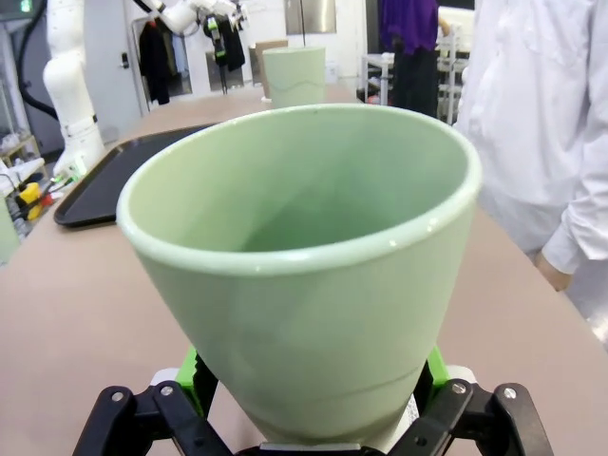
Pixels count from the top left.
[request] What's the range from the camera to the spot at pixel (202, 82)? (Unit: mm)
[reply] 3629 millimeters
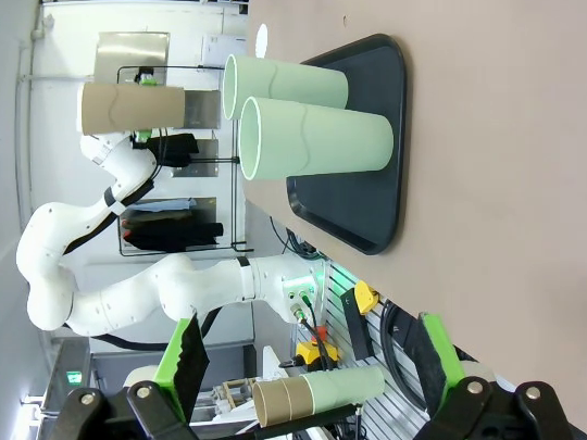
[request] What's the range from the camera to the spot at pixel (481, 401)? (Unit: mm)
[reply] 91 millimeters
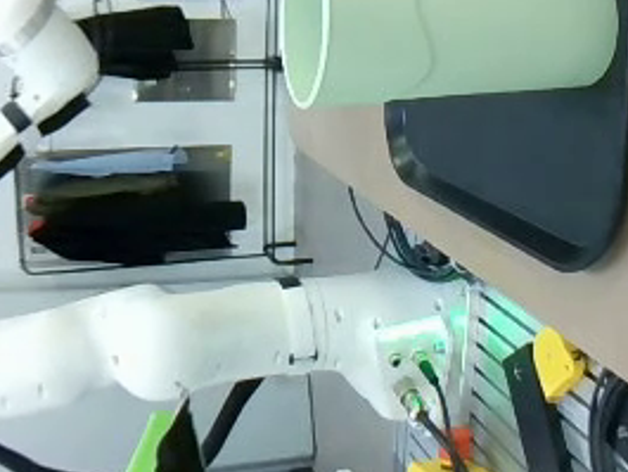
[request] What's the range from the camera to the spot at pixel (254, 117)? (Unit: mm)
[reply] 4210 millimeters
